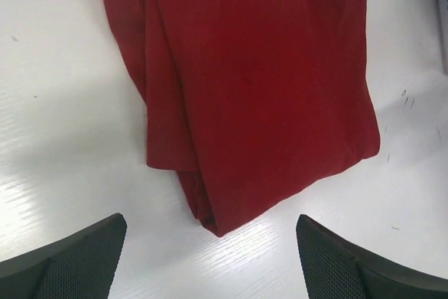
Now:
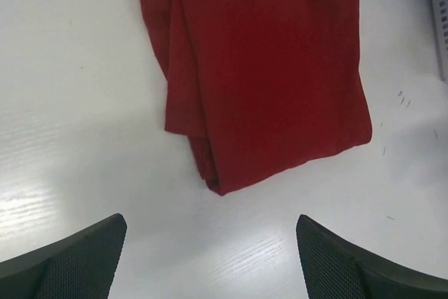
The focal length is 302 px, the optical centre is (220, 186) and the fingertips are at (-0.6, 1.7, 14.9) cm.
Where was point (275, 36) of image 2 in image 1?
[274, 44]
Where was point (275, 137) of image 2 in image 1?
[278, 163]
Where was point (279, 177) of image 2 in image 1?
[282, 204]
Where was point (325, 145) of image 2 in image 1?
[331, 163]
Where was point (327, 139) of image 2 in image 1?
[334, 156]
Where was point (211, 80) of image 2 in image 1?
[200, 104]
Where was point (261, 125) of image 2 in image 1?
[262, 151]
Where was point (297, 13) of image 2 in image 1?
[299, 14]
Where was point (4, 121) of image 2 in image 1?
out of view
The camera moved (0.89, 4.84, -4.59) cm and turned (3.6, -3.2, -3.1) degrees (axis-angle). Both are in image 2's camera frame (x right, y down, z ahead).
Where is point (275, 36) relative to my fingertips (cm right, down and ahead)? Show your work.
Same point in image 1: (274, 44)
Lens distortion: small
Corrected for the turn = (274, 44) rotated by (-3.6, 3.2, 3.1) degrees = (297, 68)
Shift in y = 68 - 36 = 32 px
Pixels from centre = 68 - 186 = -118 px
Depth = (focal length · move down - pixels from centre · move ahead) / shift = (302 · 4.84 - (-118) · (-4.59)) / 32 = (1461.68 - 541.62) / 32 = 920.06 / 32 = 28.8 cm
Right of the camera ≈ 5.3 cm
Down from the camera ≈ -14.5 cm
From the fingertips = (right, down, depth) - fingertips = (5.3, -14.5, 28.8) - (-0.6, 1.7, 14.9) = (5.9, -16.2, 13.9) cm
Between the fingers? no
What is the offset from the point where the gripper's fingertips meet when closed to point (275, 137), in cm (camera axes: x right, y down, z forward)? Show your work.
Same point in image 1: (278, 163)
Lens distortion: small
Corrected for the turn = (278, 163) rotated by (-3.6, 3.2, 3.1) degrees = (296, 186)
Shift in y = 186 - 137 = 49 px
Pixels from centre = 186 - 186 = 0 px
Depth = (focal length · move down - pixels from centre · move ahead) / shift = (302 · 4.84 - 0 · (-4.59)) / 49 = (1461.68 - 0) / 49 = 1461.68 / 49 = 29.8 cm
Right of the camera = (x - centre x) · depth / focal length = (275 - 220) · 29.8 / 302 = 5.4 cm
Down from the camera = (y - centre y) · depth / focal length = (137 - 186) · 29.8 / 302 = -4.8 cm
From the fingertips = (right, down, depth) - fingertips = (5.4, -4.8, 29.8) - (-0.6, 1.7, 14.9) = (6.0, -6.5, 14.9) cm
Between the fingers? no
